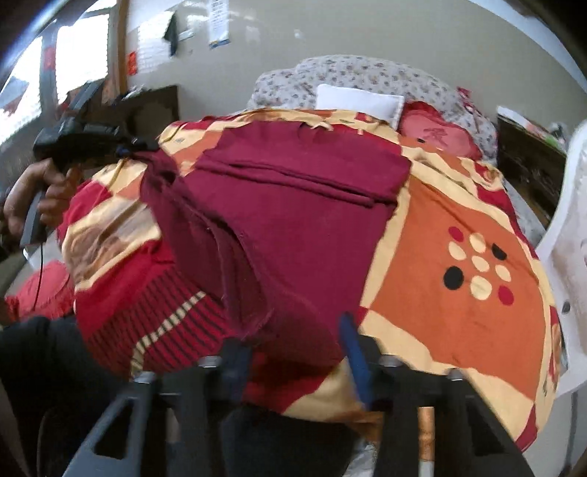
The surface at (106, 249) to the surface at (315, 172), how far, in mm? 343 millimeters
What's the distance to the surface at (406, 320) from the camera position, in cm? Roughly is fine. The camera is 18 centimeters from the surface at (406, 320).
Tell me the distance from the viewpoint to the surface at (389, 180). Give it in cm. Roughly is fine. 34 centimeters.
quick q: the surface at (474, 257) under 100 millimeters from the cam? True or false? false
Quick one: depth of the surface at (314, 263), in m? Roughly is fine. Depth: 0.22 meters.
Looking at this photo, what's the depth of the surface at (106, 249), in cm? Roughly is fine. Roughly 24 centimeters from the viewpoint.
